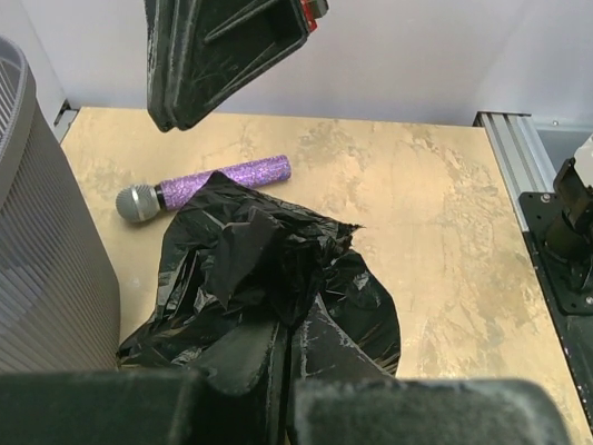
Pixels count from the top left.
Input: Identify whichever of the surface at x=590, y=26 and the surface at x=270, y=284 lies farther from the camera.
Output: surface at x=590, y=26
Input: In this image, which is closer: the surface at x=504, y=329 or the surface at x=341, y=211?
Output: surface at x=504, y=329
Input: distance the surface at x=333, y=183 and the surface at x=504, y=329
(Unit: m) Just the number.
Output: 0.310
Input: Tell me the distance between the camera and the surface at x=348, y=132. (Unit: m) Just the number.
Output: 0.731
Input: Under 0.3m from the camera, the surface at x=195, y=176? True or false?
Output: false
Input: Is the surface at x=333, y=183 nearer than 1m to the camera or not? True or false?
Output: true
